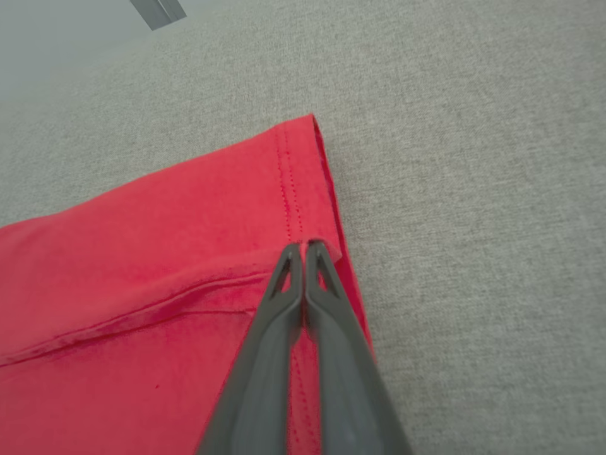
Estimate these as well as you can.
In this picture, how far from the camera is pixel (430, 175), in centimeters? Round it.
About 14 centimeters.
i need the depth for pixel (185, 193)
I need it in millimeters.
About 138 millimeters.
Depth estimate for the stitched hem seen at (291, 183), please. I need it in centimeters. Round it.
About 12 centimeters.
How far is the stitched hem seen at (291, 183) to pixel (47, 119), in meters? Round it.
About 0.26 meters.
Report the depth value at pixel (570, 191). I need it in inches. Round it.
About 5 inches.
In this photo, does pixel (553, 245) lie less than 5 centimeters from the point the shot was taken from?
No.
